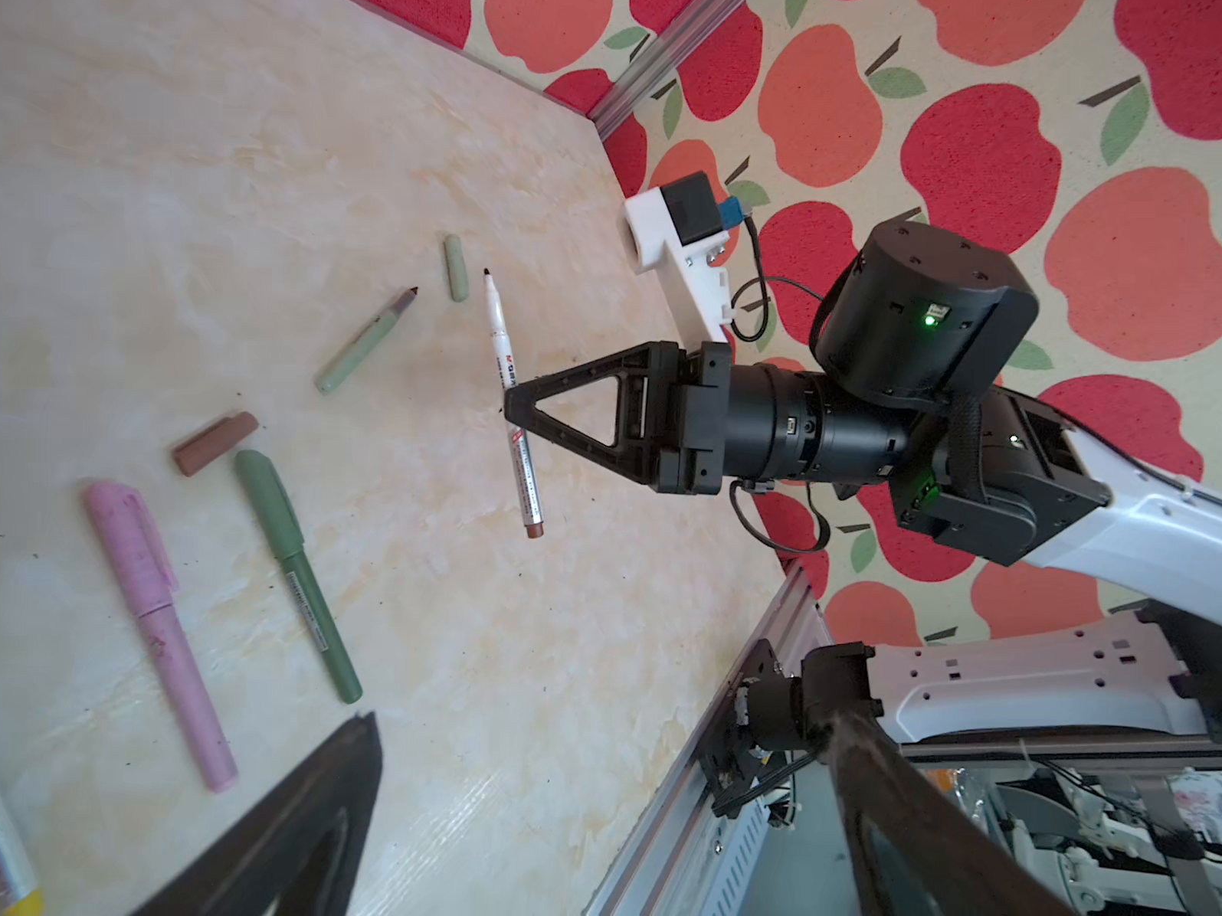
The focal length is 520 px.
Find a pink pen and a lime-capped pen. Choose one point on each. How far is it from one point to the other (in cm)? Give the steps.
Pink pen: at (117, 505), depth ≈ 22.8 cm
Lime-capped pen: at (254, 467), depth ≈ 27.4 cm
Gap in the image plane ≈ 3.3 cm
Depth gap = 27.4 − 22.8 = 4.6 cm
Distance = √(gap in the image plane² + depth gap²) = √(3.3² + 4.6²) = 5.7 cm
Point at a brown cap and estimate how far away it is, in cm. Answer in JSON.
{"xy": [224, 432], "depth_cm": 27.1}
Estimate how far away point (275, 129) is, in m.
0.365
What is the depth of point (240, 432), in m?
0.279
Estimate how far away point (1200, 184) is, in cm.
51.2
